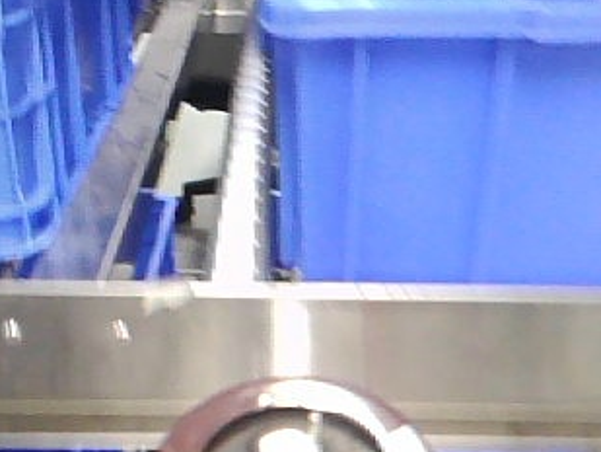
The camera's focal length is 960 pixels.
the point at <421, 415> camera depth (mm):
513
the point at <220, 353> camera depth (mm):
505
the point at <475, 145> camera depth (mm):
476
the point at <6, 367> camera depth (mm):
515
